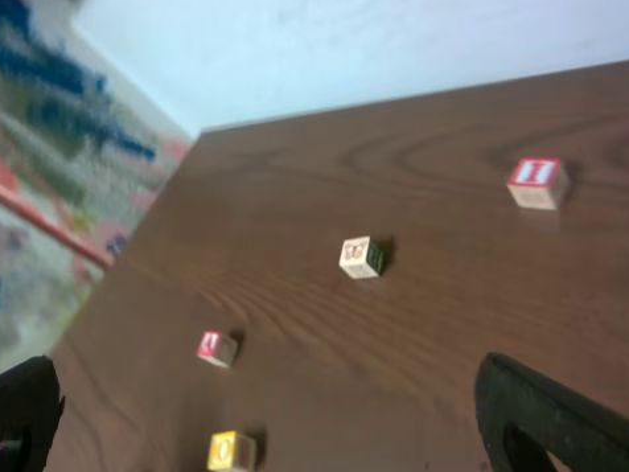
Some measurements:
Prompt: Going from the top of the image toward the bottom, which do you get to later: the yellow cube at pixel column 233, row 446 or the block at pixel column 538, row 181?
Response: the yellow cube

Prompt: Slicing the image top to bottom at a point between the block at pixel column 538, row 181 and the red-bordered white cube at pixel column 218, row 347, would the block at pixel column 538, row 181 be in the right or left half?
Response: right

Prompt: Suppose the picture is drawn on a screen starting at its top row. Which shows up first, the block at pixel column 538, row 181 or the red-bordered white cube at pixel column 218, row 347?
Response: the block

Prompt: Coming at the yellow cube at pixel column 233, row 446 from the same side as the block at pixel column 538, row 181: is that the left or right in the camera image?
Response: right

